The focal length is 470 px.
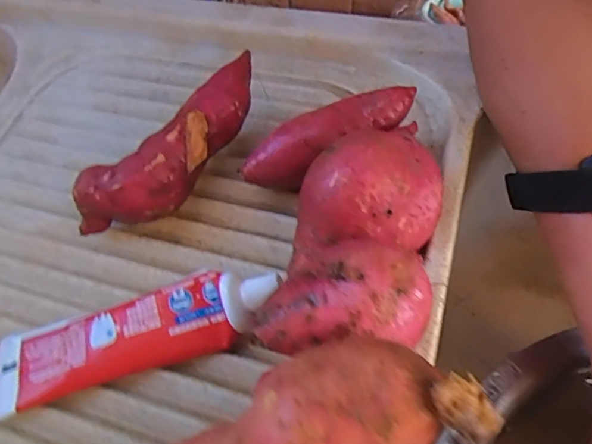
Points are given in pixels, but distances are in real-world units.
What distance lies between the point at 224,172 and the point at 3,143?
0.169m

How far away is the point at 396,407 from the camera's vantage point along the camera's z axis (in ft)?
0.357

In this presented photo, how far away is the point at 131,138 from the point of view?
0.321 m

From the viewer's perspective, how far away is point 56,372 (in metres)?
0.232

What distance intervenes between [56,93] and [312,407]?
13.05 inches

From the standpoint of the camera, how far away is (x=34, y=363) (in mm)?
239

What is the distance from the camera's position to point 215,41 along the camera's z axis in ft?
1.143

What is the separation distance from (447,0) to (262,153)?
4.331 feet

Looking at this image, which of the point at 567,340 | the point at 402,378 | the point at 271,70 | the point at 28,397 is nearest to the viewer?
the point at 402,378

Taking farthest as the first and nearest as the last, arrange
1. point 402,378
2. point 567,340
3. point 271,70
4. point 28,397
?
point 271,70 → point 567,340 → point 28,397 → point 402,378

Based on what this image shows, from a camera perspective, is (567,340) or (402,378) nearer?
(402,378)

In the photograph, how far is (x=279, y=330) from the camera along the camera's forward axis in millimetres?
171

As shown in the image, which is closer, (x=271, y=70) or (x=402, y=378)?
(x=402, y=378)

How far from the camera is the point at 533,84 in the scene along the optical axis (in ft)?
0.740

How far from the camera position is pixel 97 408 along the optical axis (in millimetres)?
230

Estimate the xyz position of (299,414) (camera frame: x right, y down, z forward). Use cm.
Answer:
(0.1, 4.6, 11.1)

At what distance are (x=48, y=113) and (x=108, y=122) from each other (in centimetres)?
5.4

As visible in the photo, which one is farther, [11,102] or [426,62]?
[11,102]

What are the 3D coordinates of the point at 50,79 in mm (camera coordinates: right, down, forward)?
(-187, -109, 358)

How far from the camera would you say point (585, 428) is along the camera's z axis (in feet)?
0.811

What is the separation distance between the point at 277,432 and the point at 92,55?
1.145ft

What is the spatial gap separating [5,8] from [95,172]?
0.254 m

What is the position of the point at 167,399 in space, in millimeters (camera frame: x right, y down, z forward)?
(-62, 86, 228)
